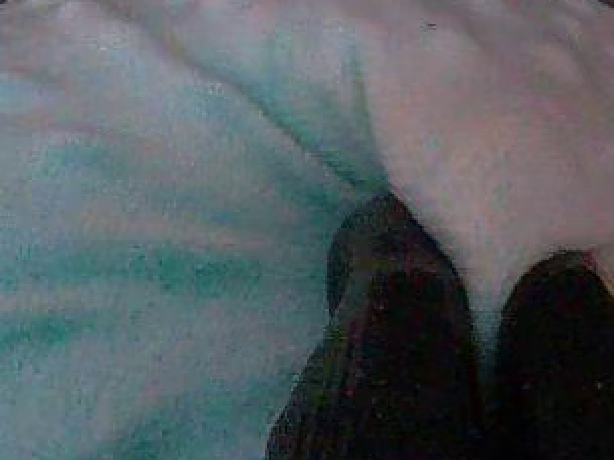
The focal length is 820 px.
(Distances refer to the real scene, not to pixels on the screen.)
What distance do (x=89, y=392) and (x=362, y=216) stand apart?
0.034 m

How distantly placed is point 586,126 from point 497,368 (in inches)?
1.57

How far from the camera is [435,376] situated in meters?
0.066

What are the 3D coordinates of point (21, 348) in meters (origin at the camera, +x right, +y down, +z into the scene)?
(-0.029, 0.012, 0.086)

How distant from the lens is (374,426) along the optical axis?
2.46 inches

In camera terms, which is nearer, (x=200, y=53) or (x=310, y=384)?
(x=310, y=384)

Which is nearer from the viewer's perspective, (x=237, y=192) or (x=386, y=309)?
(x=386, y=309)

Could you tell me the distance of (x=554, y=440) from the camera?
2.44 inches

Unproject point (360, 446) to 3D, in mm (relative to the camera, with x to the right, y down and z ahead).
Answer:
(4, 16, 61)

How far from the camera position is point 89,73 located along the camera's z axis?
0.113 metres

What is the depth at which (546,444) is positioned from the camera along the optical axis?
0.062 m

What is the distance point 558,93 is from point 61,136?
63mm

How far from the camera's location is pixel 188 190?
0.103m

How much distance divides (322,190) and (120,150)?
0.085 feet

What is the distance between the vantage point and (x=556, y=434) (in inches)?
2.46

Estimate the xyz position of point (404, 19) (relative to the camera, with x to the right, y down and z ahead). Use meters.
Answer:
(0.013, -0.027, 0.103)

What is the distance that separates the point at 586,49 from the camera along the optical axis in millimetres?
119

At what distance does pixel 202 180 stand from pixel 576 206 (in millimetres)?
47

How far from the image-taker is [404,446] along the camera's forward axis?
0.200ft
